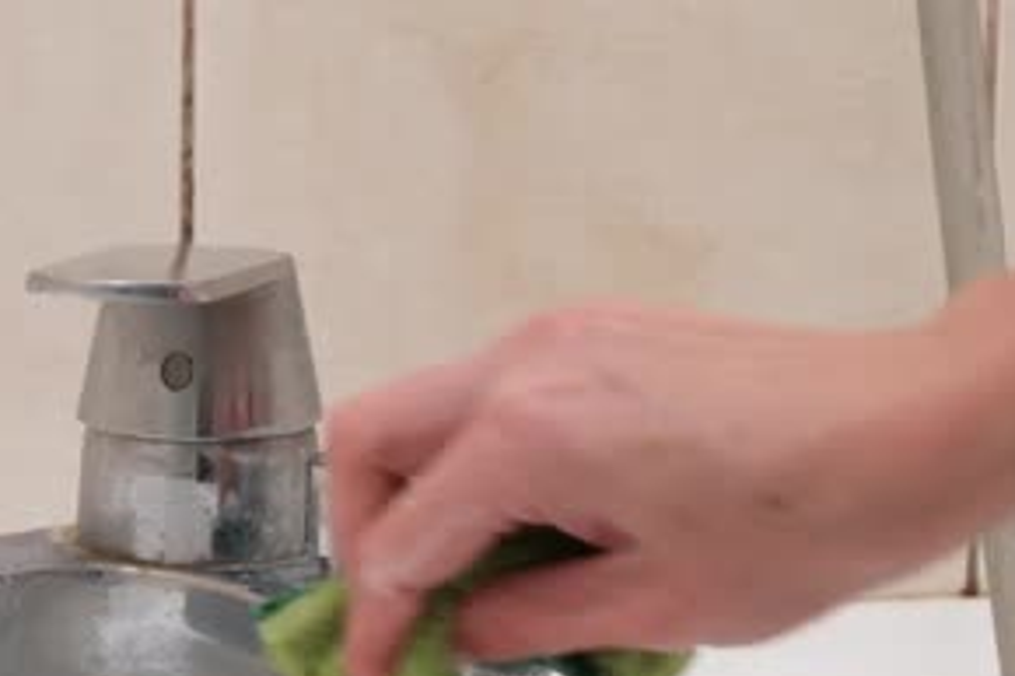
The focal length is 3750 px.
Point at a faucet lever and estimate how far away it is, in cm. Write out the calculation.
Location: (190, 345)
Edge pixels: (29, 288), (313, 383)
Span in pixels = √((313 − 29)² + (383 − 288)²) = 299 px
Real span ≈ 6.0 cm
Distance = focal length × real span / span in pixels = 3750 × 6.0 / 299 = 75.3 cm
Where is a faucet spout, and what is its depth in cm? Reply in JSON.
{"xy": [5, 656], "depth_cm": 75.9}
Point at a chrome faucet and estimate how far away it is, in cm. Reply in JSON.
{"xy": [61, 590], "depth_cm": 76.1}
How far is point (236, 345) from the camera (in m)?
0.751
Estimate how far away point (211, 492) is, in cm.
75.8
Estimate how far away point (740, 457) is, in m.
0.533
